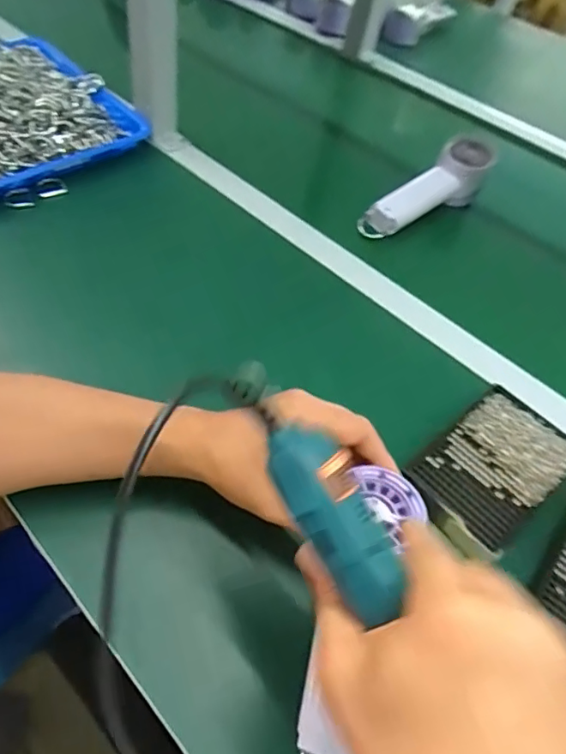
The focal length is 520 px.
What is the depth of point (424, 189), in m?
0.609
